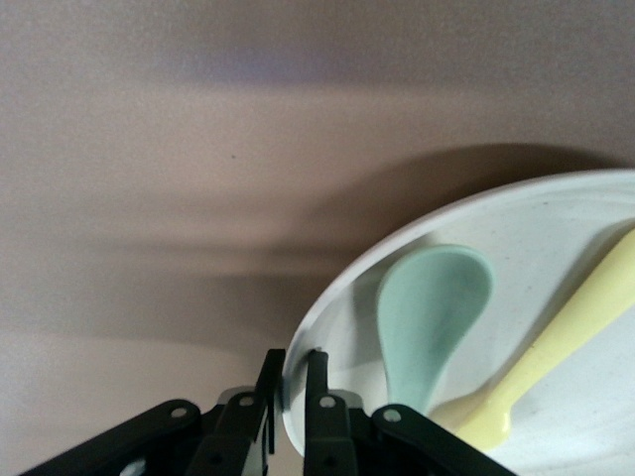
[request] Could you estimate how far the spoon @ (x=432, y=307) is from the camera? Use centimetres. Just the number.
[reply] 14.5
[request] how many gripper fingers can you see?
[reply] two fingers
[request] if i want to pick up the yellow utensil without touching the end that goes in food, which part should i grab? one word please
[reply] handle
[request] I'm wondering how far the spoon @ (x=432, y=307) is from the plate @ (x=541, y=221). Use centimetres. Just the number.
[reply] 4.8
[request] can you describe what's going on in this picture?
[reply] a black robot gripper is at the rim of a round white dish on a plain, brownish-grey surface. a pale green spoon and a pale yellow utensil are lying in the dish. the dish casts a dark shadow on the surface beside it.
